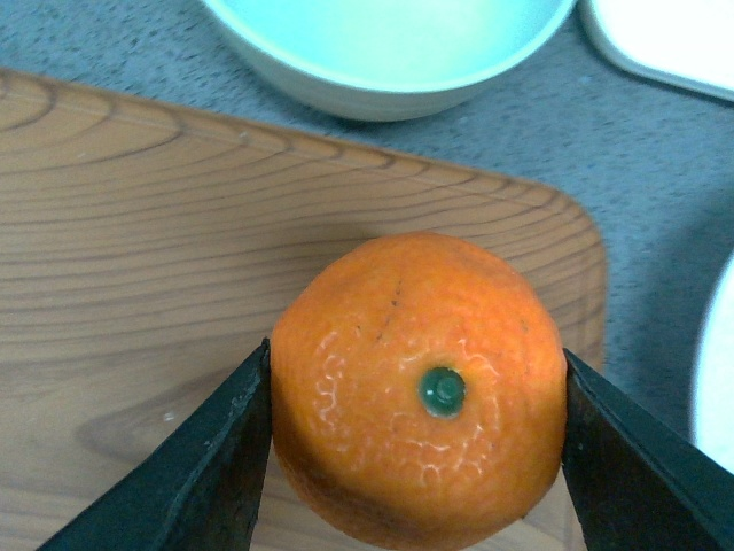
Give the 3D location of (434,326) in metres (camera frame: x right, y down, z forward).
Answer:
(0.012, 0.008, 0.081)

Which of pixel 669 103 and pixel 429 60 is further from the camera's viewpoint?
pixel 669 103

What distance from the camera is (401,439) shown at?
0.256 feet

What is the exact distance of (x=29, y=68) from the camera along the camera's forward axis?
172 mm

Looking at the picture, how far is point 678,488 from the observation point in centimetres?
6.4

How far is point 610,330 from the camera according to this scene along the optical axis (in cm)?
18.6

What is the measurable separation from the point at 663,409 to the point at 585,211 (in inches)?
3.31

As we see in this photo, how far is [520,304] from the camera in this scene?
8.9 cm

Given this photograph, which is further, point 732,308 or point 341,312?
point 732,308

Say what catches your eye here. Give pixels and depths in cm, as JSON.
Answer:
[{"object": "wooden board", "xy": [139, 287], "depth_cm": 15.3}]

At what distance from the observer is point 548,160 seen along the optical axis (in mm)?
197

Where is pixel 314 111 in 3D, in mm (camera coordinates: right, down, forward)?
(-22, -71, 190)

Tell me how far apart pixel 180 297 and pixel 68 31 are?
4.69 inches

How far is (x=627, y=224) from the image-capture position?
19.6 centimetres

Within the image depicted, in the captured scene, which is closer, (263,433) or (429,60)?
(263,433)

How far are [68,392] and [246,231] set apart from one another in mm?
76

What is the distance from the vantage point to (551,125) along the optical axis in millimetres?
201

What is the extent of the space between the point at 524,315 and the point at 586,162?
5.62 inches
